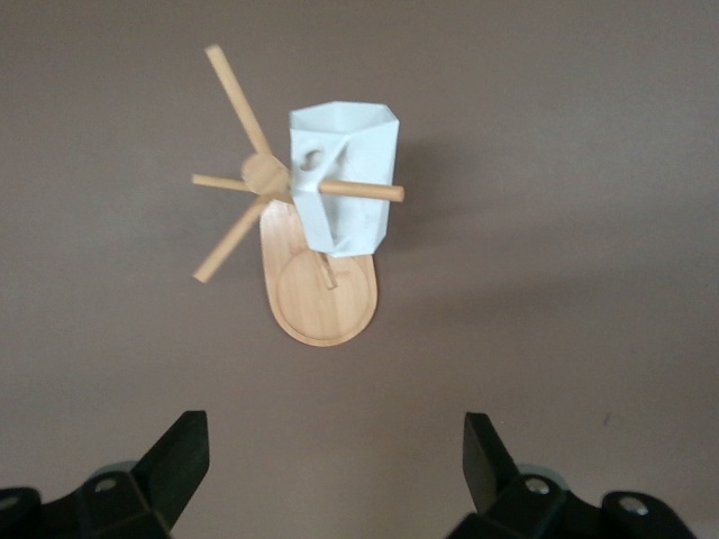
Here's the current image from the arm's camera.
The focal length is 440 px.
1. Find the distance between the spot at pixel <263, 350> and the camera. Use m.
0.571 meters
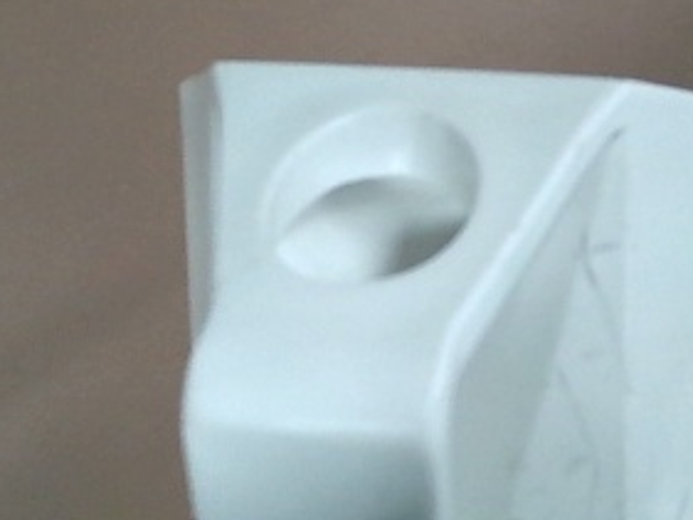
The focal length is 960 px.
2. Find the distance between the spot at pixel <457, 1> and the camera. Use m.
0.493 meters
